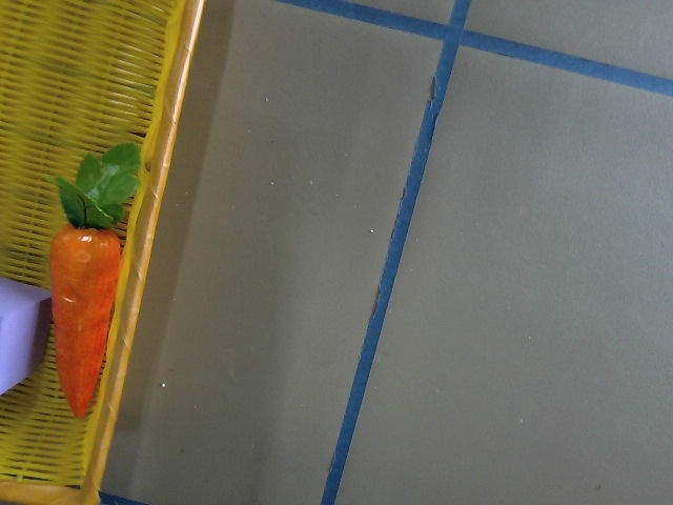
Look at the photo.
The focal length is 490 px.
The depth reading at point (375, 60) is 32.6cm.
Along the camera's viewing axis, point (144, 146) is 32.2cm out.
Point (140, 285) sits 29.1cm from the camera.
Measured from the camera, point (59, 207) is 34.1cm away.
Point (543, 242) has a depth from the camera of 33.9cm.
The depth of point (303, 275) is 34.9cm.
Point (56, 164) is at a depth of 33.7cm.
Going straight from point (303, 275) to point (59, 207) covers 17.8cm.
